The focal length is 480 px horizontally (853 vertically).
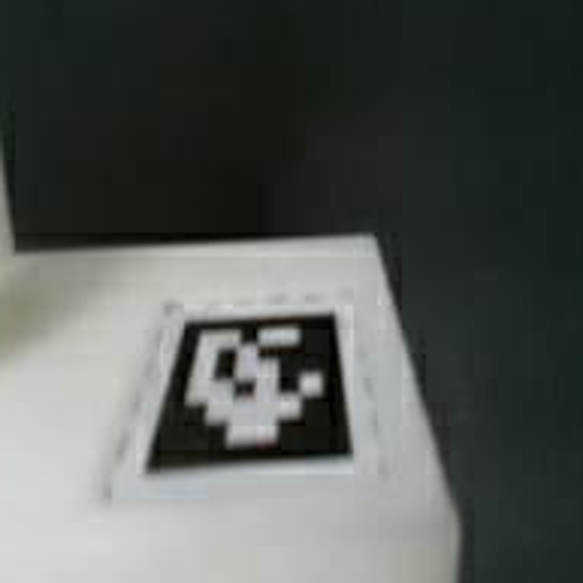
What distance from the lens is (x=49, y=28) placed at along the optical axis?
0.12 metres

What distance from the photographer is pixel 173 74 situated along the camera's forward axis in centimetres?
11.8

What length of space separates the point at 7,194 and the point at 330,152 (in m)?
0.08

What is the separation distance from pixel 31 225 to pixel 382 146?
91mm

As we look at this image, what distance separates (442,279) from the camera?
13.2 centimetres

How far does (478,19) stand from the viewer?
11.8cm

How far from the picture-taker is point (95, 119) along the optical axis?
12.0cm

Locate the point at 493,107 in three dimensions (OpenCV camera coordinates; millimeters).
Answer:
(53, -27, 123)

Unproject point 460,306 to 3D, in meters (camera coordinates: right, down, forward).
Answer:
(0.048, 0.002, 0.134)

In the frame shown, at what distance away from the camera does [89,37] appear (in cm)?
11.6

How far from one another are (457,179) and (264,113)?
0.05 m

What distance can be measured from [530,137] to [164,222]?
0.319 feet

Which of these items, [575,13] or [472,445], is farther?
[472,445]

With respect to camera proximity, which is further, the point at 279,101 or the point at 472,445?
the point at 472,445

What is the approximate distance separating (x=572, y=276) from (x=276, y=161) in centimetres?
8.6

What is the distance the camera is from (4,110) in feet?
0.39

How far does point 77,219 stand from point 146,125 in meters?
0.02

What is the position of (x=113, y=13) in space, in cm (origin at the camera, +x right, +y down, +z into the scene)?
(-4.2, -3.7, 11.5)

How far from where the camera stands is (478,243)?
130mm

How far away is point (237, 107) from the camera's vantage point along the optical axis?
121mm
